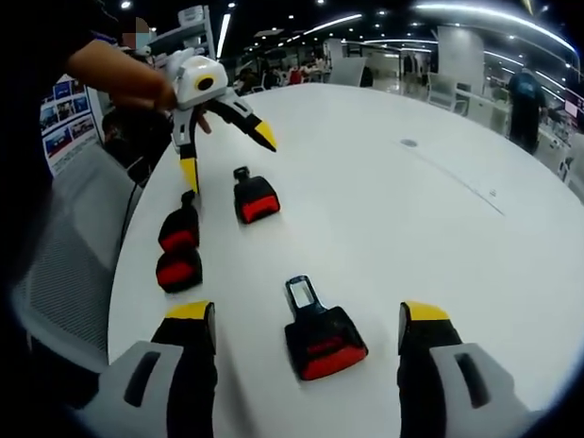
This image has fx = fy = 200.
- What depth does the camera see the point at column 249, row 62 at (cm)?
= 415.2
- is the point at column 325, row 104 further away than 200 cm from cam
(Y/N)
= N.
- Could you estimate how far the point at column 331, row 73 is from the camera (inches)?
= 60.9
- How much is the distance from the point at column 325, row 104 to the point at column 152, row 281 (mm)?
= 836
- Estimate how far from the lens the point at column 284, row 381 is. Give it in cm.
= 11.3
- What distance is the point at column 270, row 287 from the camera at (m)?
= 0.180
